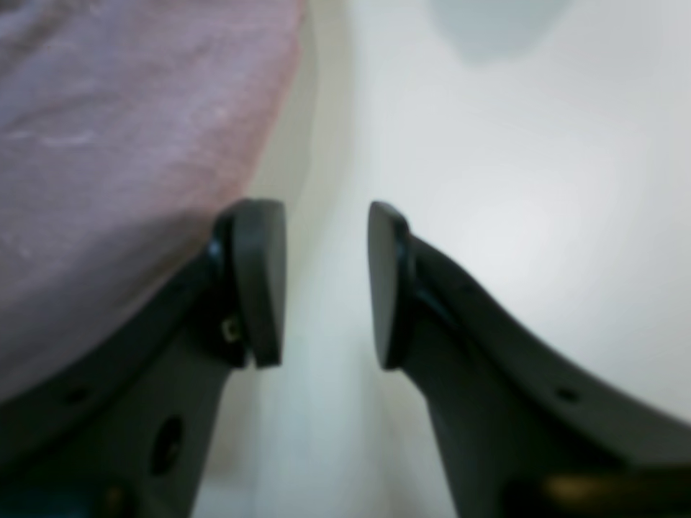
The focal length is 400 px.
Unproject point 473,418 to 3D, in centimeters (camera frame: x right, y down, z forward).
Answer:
(2.2, 2.7, 6.9)

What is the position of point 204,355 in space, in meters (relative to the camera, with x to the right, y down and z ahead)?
(-0.029, 0.020, 0.081)

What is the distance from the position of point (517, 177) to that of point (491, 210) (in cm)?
2.3

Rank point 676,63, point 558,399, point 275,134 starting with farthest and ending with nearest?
point 676,63, point 275,134, point 558,399

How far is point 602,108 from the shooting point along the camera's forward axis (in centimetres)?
21.6

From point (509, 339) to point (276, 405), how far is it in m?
0.130

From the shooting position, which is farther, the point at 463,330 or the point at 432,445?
the point at 432,445

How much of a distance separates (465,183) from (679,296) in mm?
140

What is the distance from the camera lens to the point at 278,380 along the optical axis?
0.172m

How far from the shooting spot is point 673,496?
0.041 meters

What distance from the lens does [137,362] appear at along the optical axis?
0.061 m

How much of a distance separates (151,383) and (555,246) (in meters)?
0.202

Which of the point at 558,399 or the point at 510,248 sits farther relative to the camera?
the point at 510,248

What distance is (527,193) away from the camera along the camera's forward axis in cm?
20.4

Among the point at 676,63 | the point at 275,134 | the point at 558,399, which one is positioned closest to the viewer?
the point at 558,399

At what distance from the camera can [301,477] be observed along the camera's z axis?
17.3 centimetres

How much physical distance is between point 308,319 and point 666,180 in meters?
0.212

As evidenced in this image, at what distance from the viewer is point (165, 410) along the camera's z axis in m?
0.066

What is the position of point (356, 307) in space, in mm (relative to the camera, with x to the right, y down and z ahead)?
(5, 22, 181)

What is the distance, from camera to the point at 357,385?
180mm

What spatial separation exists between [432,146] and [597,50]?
112 mm

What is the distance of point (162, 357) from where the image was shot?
0.064 metres
